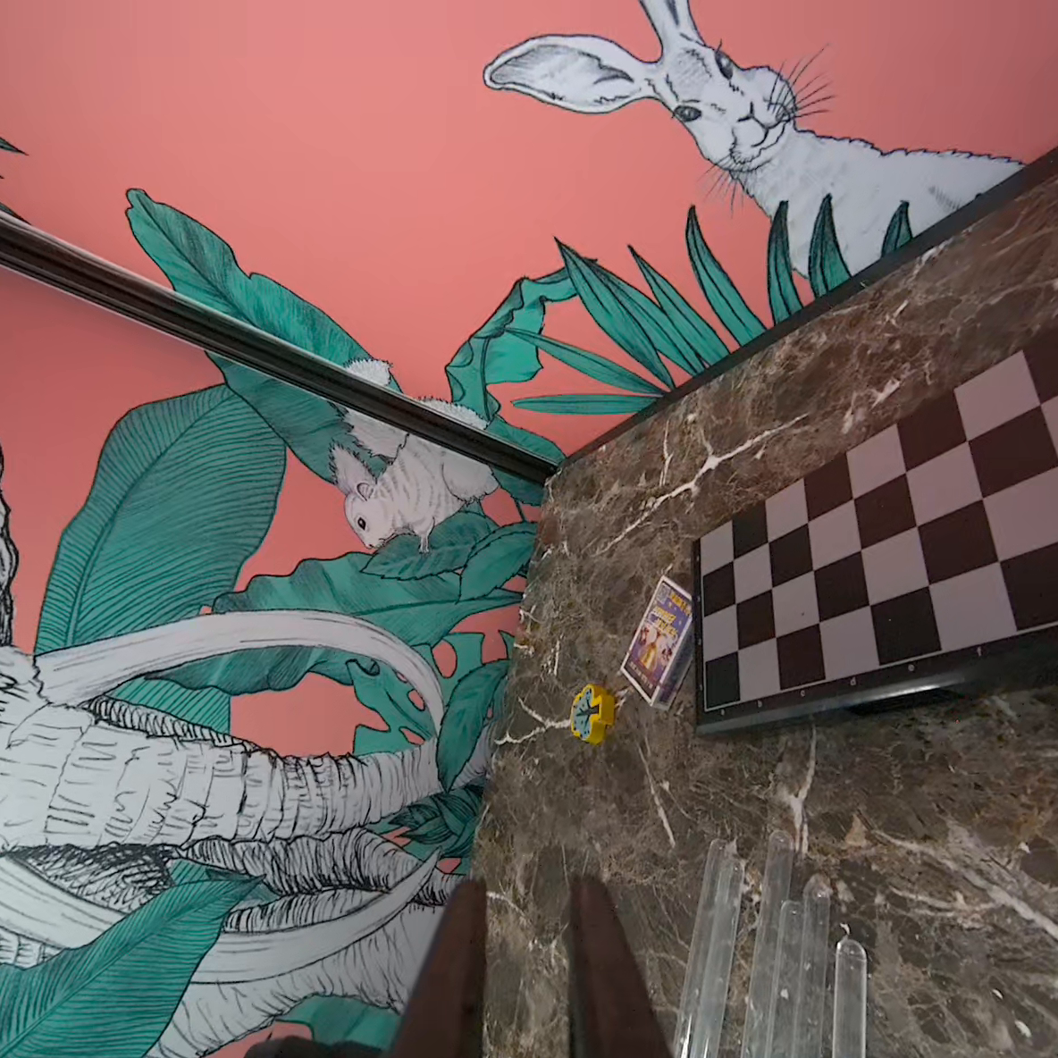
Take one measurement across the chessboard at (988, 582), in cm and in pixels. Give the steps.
True size ≈ 14.3 cm
Edge pixels: (953, 390), (1007, 686)
Apparent size = √((1007 − 953)² + (686 − 390)²) = 301 px
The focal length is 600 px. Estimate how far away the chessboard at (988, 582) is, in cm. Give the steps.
Depth = focal length × true size / apparent size = 600 × 14.3 / 301 = 28.5 cm
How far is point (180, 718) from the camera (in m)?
0.672
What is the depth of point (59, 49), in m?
0.466
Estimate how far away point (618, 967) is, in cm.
7.0
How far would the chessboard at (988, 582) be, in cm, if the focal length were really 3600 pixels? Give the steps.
Depth = focal length × true size / apparent size = 3600 × 14.3 / 301 = 171.0 cm
